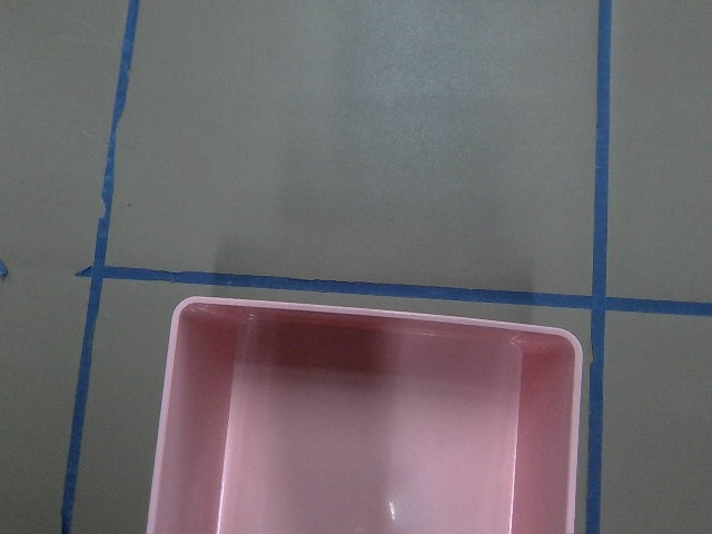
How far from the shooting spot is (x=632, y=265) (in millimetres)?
397

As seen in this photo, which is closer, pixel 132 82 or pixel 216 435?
pixel 216 435

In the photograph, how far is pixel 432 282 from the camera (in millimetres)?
408

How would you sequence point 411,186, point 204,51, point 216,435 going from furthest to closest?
point 204,51
point 411,186
point 216,435

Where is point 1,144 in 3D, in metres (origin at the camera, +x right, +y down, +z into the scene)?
(-0.313, -0.107, 0.451)

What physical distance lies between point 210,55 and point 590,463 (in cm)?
45.0

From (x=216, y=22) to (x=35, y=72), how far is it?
0.169 metres

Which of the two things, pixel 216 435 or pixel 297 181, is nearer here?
pixel 216 435

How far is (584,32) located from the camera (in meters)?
0.419

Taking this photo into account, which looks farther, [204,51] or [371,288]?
[204,51]

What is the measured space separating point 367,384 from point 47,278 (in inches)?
11.19

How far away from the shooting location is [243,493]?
1.307 ft

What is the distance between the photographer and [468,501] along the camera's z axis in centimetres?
38.5

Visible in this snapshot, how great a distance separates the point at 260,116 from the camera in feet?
1.425

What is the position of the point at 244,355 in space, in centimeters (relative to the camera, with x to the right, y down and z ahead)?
(-9.0, 7.2, 41.0)

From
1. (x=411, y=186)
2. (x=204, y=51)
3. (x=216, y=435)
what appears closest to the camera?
(x=216, y=435)

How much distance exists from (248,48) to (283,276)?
0.656ft

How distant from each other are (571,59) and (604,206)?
124mm

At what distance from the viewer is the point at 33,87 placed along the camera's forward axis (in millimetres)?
455

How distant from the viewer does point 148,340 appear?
42.1 cm

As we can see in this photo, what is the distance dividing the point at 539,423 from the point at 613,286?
0.127 meters

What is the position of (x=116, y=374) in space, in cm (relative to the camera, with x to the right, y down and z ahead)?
(-19.7, 8.9, 42.0)

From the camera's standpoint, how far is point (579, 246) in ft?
1.317
